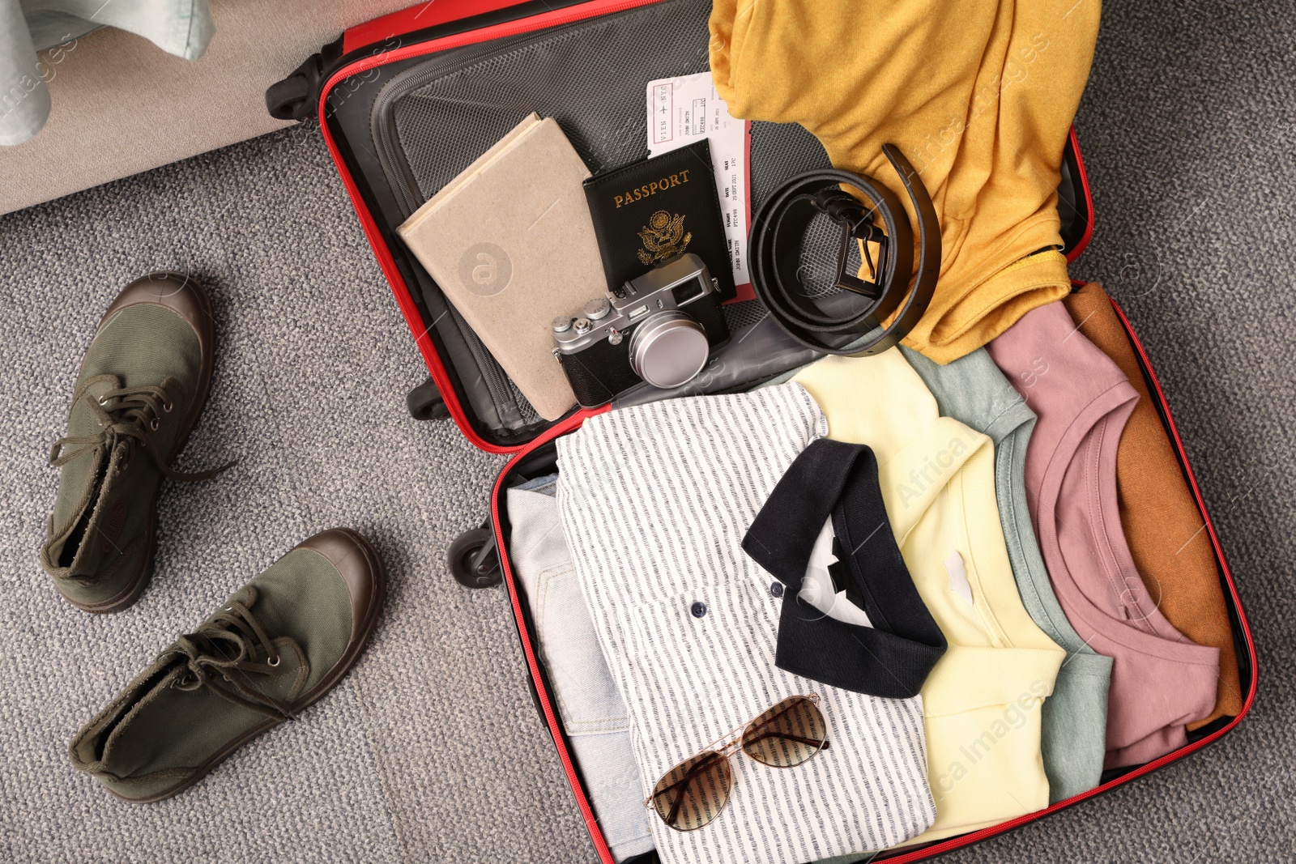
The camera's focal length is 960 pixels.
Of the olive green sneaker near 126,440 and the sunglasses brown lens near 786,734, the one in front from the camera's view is the sunglasses brown lens.
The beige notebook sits 71.4 centimeters from the camera.
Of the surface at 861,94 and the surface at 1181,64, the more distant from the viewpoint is the surface at 1181,64.
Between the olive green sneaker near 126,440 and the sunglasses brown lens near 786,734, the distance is 60.0 centimeters.
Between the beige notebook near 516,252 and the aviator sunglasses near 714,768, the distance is 39.7 centimeters.
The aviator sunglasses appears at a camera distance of 66.5 centimeters.
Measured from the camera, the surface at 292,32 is 70.0 centimeters away.
